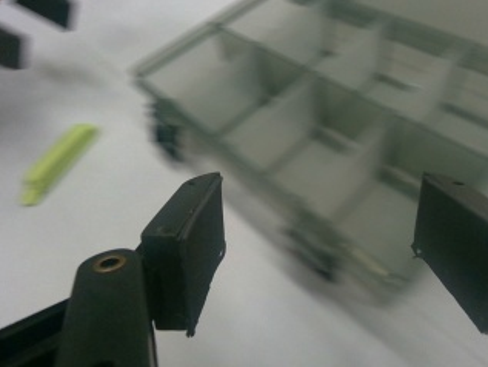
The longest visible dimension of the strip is 2.6 inches.
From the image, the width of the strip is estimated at 0.7 inches.
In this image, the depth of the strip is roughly 8.7 inches.
